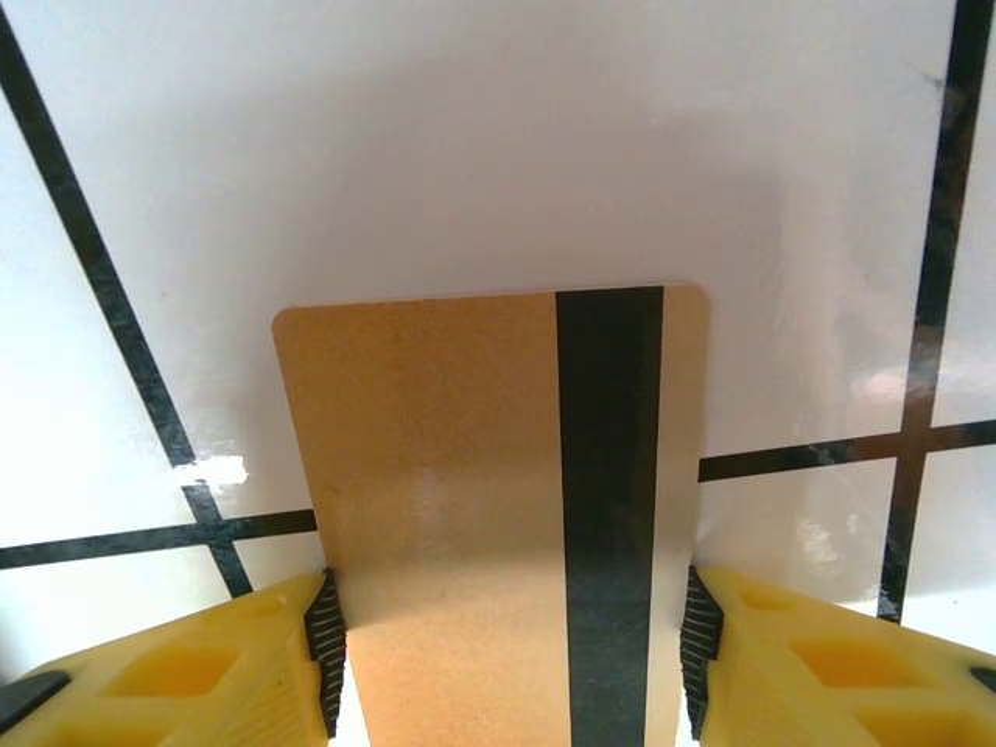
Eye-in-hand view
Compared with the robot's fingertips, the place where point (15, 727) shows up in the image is lower.
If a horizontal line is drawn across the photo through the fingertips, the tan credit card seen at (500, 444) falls above it.
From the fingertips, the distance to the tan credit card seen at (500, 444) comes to 3 cm.
